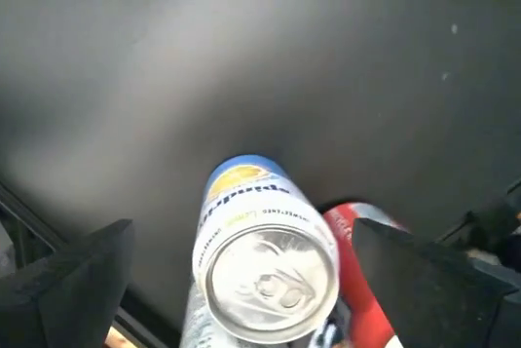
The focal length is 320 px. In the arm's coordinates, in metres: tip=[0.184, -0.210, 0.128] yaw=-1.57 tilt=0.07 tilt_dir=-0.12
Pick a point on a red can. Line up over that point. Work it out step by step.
Red can: at (347, 265)
Going straight down, the gripper lands at: (238, 210)
Error right in the image ≈ 0.064 m
Error up in the image ≈ -0.046 m
Image right, in the arm's axes = (cos(yaw), sin(yaw)) = (cos(-1.57), sin(-1.57)) = (0.001, -1.000)
Image up, in the arm's axes = (-sin(yaw), cos(yaw)) = (1.000, 0.001)
Move = error right × image right + error up × image up = 0.064 × (0.001, -1.000) + (-0.046) × (1.000, 0.001) = (-0.046, -0.064) m
Target = tip + move = (0.184, -0.210) + (-0.046, -0.064) = (0.138, -0.274) m
Length of the move = √((-0.046)² + (-0.064)²) = 0.079 m
Already lined up (within 0.02 m)? 0.079 ≥ 0.02, so no
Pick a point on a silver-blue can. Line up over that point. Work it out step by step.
Silver-blue can: at (262, 268)
Going straight down, the gripper lands at: (238, 210)
Error right in the image ≈ 0.009 m
Error up in the image ≈ -0.019 m
Image right, in the arm's axes = (cos(yaw), sin(yaw)) = (cos(-1.57), sin(-1.57)) = (0.001, -1.000)
Image up, in the arm's axes = (-sin(yaw), cos(yaw)) = (1.000, 0.001)
Move = error right × image right + error up × image up = 0.009 × (0.001, -1.000) + (-0.019) × (1.000, 0.001) = (-0.019, -0.009) m
Target = tip + move = (0.184, -0.210) + (-0.019, -0.009) = (0.165, -0.219) m
Length of the move = √((-0.019)² + (-0.009)²) = 0.021 m
Already lined up (within 0.02 m)? 0.021 ≥ 0.02, so no
